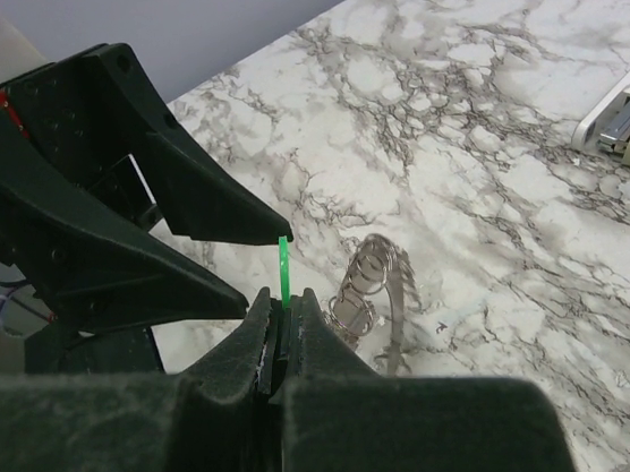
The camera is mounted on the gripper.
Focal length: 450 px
Using depth, how far is the surface at x=377, y=173 from the surface at x=379, y=363? (Unit: centimeters) A rough figure will do. Answer: ~20 centimeters
How far does the surface at x=377, y=173 lie from the point of view of this shot? (Unit: centimeters) A rough figure will do. Answer: ~45 centimeters
Tell me the distance from the viewpoint to the surface at x=379, y=363. (Unit: centimeters) A rough figure will do. Answer: ~33 centimeters
depth of the surface at x=414, y=335
(Unit: centimeters) A rough figure will do. Answer: ~34 centimeters
Range to the surface at x=90, y=181? (Unit: centimeters) A rough figure will do. Answer: ~20 centimeters
Is it the case that the surface at x=604, y=351 lies farther from the camera than the surface at x=376, y=120? Answer: no
